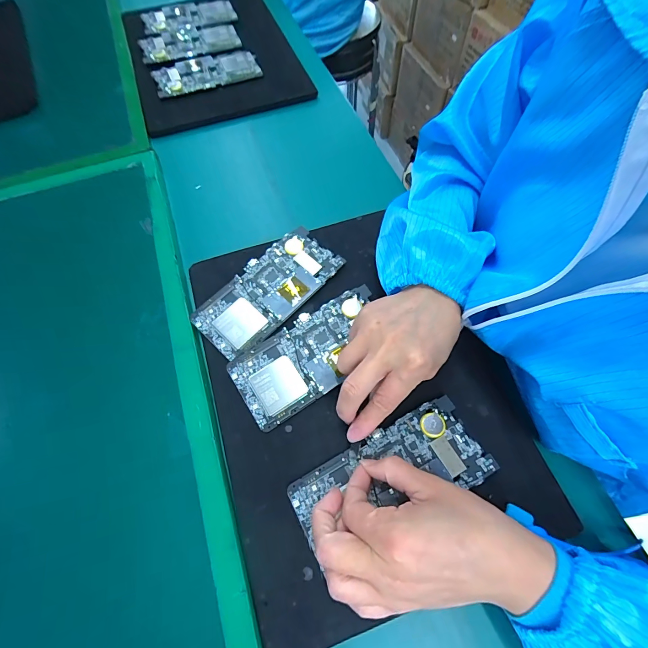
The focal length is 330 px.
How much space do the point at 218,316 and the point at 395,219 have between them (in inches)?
7.67

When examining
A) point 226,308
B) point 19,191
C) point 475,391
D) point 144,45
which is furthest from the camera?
point 144,45

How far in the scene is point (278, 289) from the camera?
34.0 cm

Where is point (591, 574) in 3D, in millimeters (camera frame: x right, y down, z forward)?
(150, 141, 188)

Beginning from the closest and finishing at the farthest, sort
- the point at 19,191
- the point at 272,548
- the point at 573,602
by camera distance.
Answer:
1. the point at 573,602
2. the point at 272,548
3. the point at 19,191

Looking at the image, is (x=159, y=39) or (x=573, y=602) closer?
(x=573, y=602)

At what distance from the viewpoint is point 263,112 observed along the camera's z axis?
1.602ft

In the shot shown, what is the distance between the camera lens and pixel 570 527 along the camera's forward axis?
256mm

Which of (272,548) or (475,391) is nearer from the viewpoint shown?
(272,548)

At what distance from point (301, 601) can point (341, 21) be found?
3.881 ft

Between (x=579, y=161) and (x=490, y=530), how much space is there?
9.23 inches

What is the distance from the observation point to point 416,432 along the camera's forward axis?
0.283 m

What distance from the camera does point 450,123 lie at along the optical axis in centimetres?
32.6

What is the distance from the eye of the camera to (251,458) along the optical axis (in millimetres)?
280

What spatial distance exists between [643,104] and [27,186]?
1.875 ft

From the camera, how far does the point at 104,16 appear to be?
59.8 cm

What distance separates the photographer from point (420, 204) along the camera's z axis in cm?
33.0

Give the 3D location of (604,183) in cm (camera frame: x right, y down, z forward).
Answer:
(16.5, -8.3, 19.7)

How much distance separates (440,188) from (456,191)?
1.6 cm

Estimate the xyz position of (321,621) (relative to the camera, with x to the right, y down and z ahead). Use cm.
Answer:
(-0.2, 20.8, 23.4)

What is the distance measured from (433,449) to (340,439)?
0.076m

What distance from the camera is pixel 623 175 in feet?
0.521

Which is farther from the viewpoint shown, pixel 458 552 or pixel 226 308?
pixel 226 308
